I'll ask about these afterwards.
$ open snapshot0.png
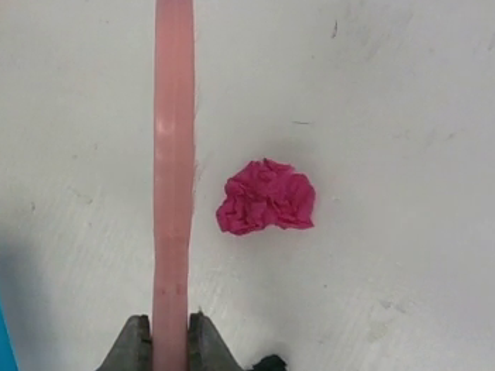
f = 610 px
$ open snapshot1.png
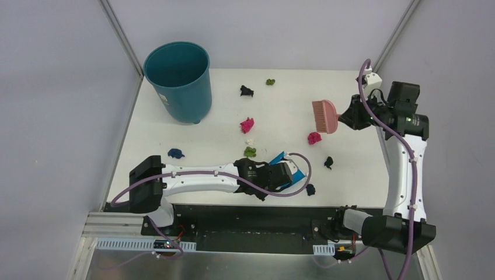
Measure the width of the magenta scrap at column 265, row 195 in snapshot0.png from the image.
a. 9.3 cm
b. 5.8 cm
b.
